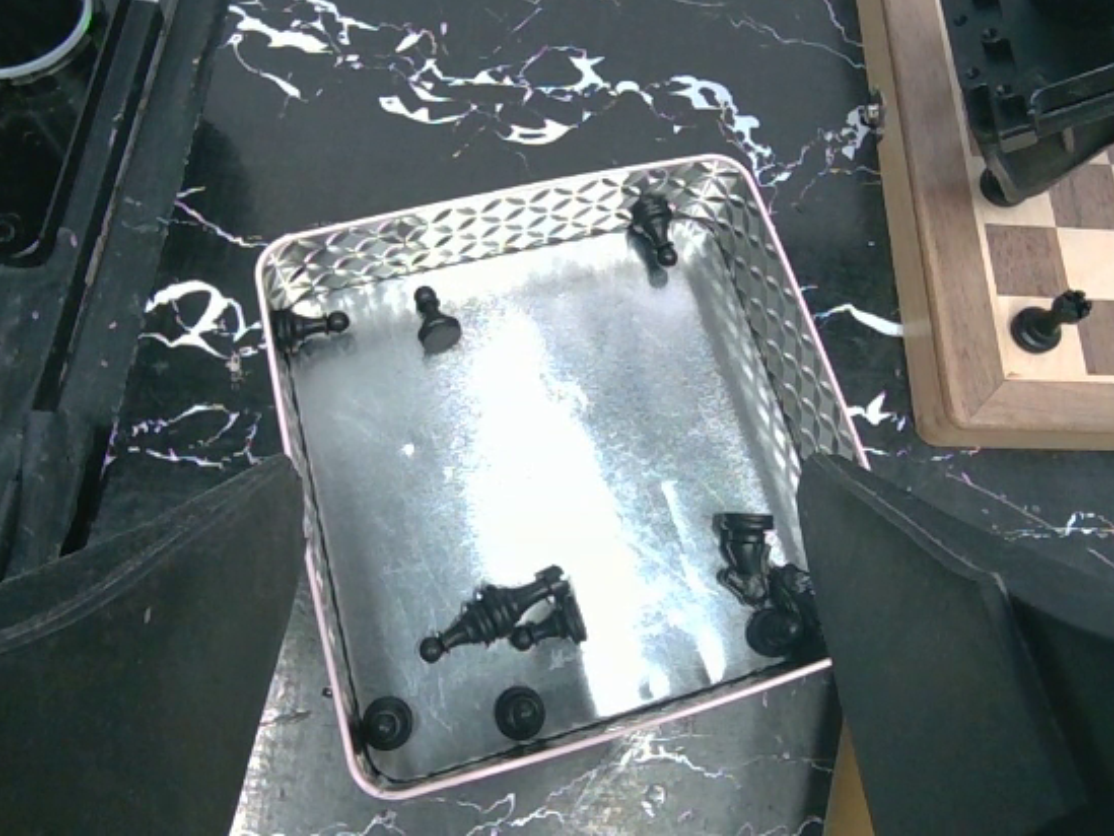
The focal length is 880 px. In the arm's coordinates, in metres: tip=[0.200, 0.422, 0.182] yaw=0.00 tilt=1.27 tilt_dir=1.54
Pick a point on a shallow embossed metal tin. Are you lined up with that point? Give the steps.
Shallow embossed metal tin: pixel (577, 441)
Going straight down, the gripper lands at: (501, 591)
Gap right in the picture ≈ 0.027 m
Gap up in the picture ≈ 0.054 m
Picture right, in the arm's axes = (cos(yaw), sin(yaw)) = (cos(0.00), sin(0.00)) = (1.000, 0.000)
Picture up, in the arm's axes = (-sin(yaw), cos(yaw)) = (0.000, 1.000)
Move = gap right × picture right + gap up × picture up = 0.027 × (1.000, 0.000) + 0.054 × (0.000, 1.000) = (0.027, 0.054) m
Target = tip + move = (0.200, 0.422) + (0.027, 0.054) = (0.227, 0.476) m
Length of the move = √(0.027² + 0.054²) = 0.060 m
Lined up (within 0.02 m)? 0.060 ≥ 0.02, so no
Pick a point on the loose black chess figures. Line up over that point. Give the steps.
Loose black chess figures: pixel (506, 625)
Going straight down, the gripper lands at: (501, 591)
Gap right in the picture ≈ 0.002 m
Gap up in the picture ≈ -0.010 m
Picture right, in the arm's axes = (cos(yaw), sin(yaw)) = (cos(0.00), sin(0.00)) = (1.000, 0.000)
Picture up, in the arm's axes = (-sin(yaw), cos(yaw)) = (0.000, 1.000)
Move = gap right × picture right + gap up × picture up = 0.002 × (1.000, 0.000) + (-0.010) × (0.000, 1.000) = (0.002, -0.010) m
Target = tip + move = (0.200, 0.422) + (0.002, -0.010) = (0.202, 0.412) m
Length of the move = √(0.002² + (-0.010)²) = 0.010 m
Lined up to begin with (within 0.02 m)? 0.010 < 0.02, so yes
